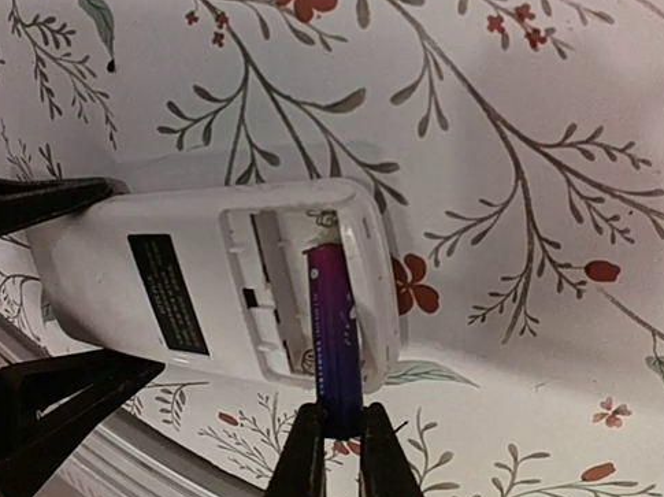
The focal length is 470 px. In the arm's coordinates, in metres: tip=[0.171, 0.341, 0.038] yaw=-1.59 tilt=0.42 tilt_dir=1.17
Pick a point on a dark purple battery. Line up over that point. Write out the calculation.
Dark purple battery: pixel (336, 325)
Spot straight below the gripper: (342, 421)
Gap right in the picture ≈ -0.004 m
Gap up in the picture ≈ 0.021 m
Picture right, in the arm's axes = (cos(yaw), sin(yaw)) = (cos(-1.59), sin(-1.59)) = (-0.019, -1.000)
Picture up, in the arm's axes = (-sin(yaw), cos(yaw)) = (1.000, -0.019)
Move = gap right × picture right + gap up × picture up = -0.004 × (-0.019, -1.000) + 0.021 × (1.000, -0.019) = (0.021, 0.004) m
Goal = tip + move = (0.171, 0.341) + (0.021, 0.004) = (0.192, 0.345) m
Length of the move = √(0.021² + 0.004²) = 0.021 m
Lined up before moving (within 0.02 m)? 0.021 ≥ 0.02, so no
